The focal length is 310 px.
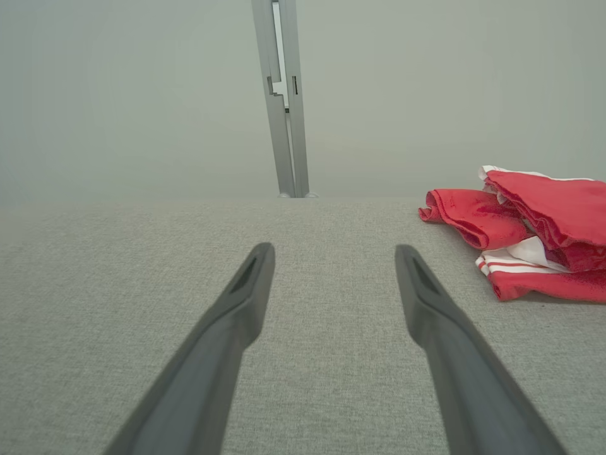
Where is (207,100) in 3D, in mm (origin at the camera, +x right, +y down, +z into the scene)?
(-208, -277, 696)

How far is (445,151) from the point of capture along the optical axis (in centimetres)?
66.9

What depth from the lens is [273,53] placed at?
62.8 centimetres

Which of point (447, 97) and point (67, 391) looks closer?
point (67, 391)

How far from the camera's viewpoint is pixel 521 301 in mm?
243

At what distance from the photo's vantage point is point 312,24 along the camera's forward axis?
590 mm

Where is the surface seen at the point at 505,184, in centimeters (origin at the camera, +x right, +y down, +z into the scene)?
(20.8, -4.4, 30.7)

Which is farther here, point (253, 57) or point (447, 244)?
point (253, 57)

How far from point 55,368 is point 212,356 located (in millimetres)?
237

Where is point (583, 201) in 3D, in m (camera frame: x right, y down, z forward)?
(0.260, -0.024, 0.268)

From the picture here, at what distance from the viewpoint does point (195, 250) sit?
341 mm

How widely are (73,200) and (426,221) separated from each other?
94.9cm

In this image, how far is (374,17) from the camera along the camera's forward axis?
56.5 centimetres

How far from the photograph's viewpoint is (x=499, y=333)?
0.718 feet

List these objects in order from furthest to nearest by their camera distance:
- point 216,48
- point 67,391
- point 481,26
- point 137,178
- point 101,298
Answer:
1. point 137,178
2. point 216,48
3. point 481,26
4. point 101,298
5. point 67,391

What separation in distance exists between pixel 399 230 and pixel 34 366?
0.339 meters

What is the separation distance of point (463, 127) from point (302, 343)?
0.607 metres

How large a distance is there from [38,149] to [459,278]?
1027mm

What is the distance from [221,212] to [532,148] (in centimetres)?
65.1

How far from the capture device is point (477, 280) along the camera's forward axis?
267 millimetres

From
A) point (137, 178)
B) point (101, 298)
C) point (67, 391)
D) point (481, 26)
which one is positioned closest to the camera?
point (67, 391)

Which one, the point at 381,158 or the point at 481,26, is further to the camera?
the point at 381,158

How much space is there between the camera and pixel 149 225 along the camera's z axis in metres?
0.406
